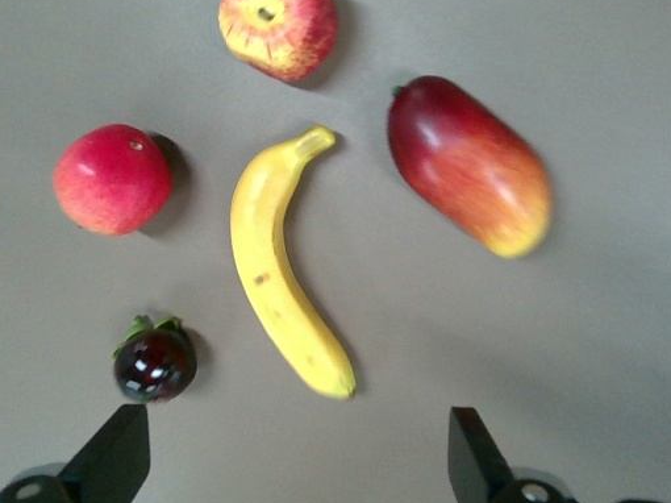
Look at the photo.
**Question:** Give me the depth of the plain pink-red round fruit located at (x=111, y=179). Report lengths in m. Roughly is fine.
**Answer:** Approximately 0.34 m.

**Question:** How much distance separates the camera from the surface at (x=465, y=289)? Report lengths in m. Roughly is fine.
**Answer:** 0.35 m.

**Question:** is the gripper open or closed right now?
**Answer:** open, jaws wide apart

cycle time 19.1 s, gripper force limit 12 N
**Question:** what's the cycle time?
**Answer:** 19.1 s

**Question:** Less than 0.27 m from the camera: is that where the curved yellow banana located at (x=282, y=267) is? Return a boolean.
**Answer:** False

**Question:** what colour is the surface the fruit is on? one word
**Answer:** grey

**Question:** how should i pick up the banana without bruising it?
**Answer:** Grip it gently around the middle with light force so the peel doesn't bruise.

